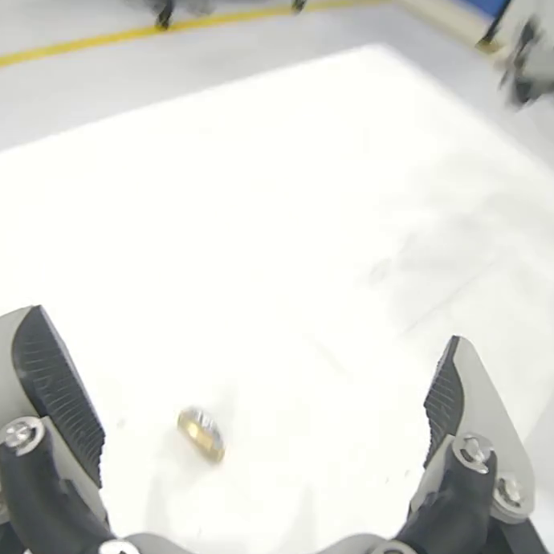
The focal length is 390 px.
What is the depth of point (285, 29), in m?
2.146
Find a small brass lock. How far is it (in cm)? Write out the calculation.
Location: (200, 437)
Endpoints: (182, 409), (224, 453)
Apparent span = √((224 - 182)² + (453 - 409)²) = 61 px
Real span ≈ 5.0 cm
Distance from the camera = focal length · real span / apparent span = 390 · 5.0 / 61 = 32.0 cm
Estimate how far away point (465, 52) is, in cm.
254.8
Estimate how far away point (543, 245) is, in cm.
53.5
